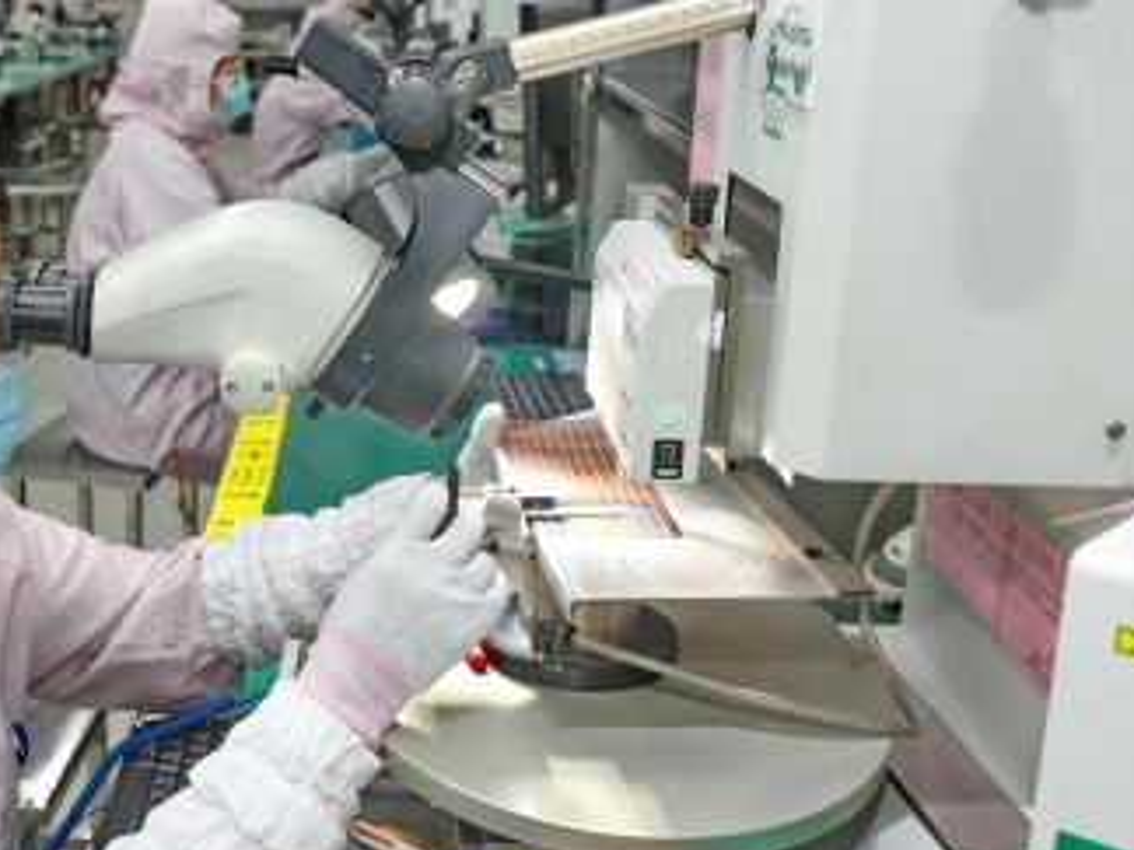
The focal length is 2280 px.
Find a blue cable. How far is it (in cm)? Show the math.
Pixel: (117, 757)
Opposite edges: (47, 841), (236, 701)
Span in pixels = √((236 − 47)² + (841 − 701)²) = 235 px
True span ≈ 16.1 cm
Depth = focal length × true span ÷ span in pixels = 2280 × 16.1 ÷ 235 = 156.2 cm
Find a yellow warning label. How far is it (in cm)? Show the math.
Pixel: (246, 470)
Opposite edges: (215, 540), (281, 397)
Span in pixels = √((281 − 215)² + (540 − 397)²) = 157 px
True span ≈ 13.1 cm
Depth = focal length × true span ÷ span in pixels = 2280 × 13.1 ÷ 157 = 190.2 cm
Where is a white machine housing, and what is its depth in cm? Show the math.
Pixel: (239, 299)
Opposite edges: (92, 323), (383, 271)
Span in pixels = √((383 − 92)² + (323 − 271)²) = 296 px
True span ≈ 15.4 cm
Depth = focal length × true span ÷ span in pixels = 2280 × 15.4 ÷ 296 = 118.6 cm
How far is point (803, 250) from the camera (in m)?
1.122
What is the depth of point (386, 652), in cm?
123.6
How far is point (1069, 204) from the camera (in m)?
1.101
